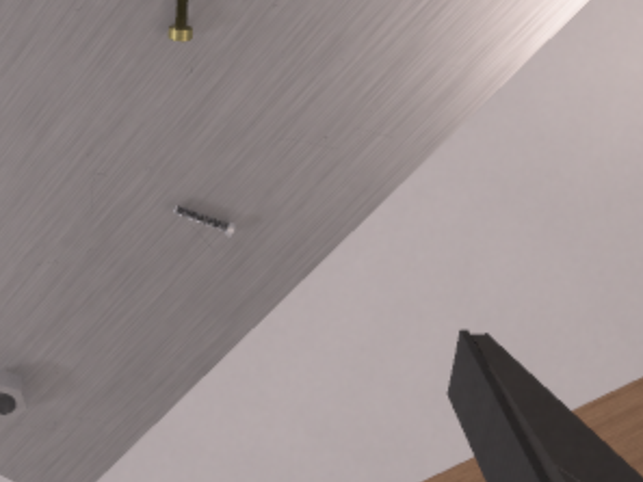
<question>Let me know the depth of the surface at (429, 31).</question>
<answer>36.7 centimeters</answer>
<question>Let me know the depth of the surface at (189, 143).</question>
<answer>37.2 centimeters</answer>
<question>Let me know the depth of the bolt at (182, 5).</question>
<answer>33.2 centimeters</answer>
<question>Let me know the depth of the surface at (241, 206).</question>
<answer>39.3 centimeters</answer>
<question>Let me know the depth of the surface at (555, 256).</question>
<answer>44.1 centimeters</answer>
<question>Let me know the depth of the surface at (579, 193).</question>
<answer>42.4 centimeters</answer>
